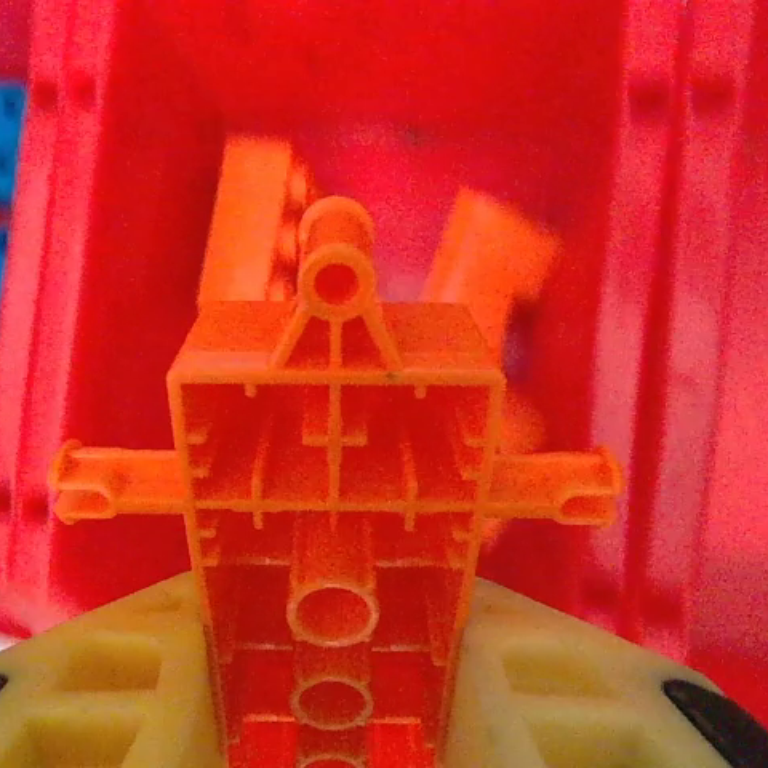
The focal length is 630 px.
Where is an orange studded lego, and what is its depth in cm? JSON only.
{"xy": [336, 472], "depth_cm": 6.9}
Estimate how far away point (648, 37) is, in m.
0.110
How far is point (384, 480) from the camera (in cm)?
7.3
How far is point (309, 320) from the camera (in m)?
0.066
